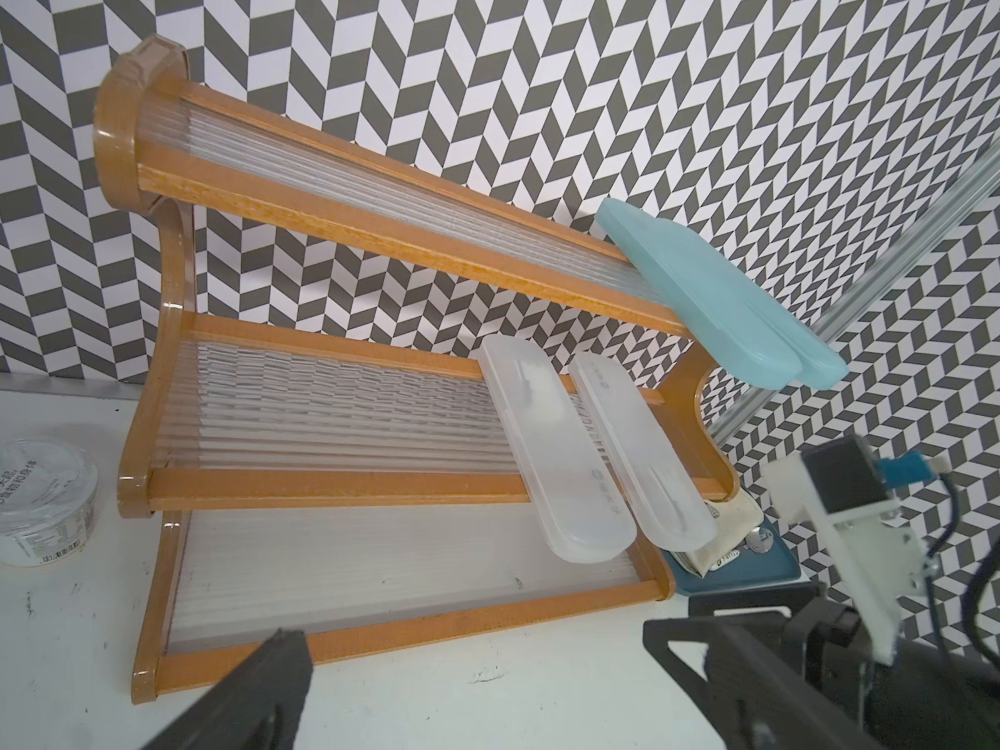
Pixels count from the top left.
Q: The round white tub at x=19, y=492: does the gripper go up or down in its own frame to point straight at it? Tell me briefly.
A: Shift down.
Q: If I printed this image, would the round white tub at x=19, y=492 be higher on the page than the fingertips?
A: Yes.
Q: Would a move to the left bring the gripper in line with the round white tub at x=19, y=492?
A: Yes
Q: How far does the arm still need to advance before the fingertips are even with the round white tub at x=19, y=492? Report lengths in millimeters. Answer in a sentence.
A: Depth-wise, along the approach, the round white tub at x=19, y=492 lies in front of the fingers by 151 mm.
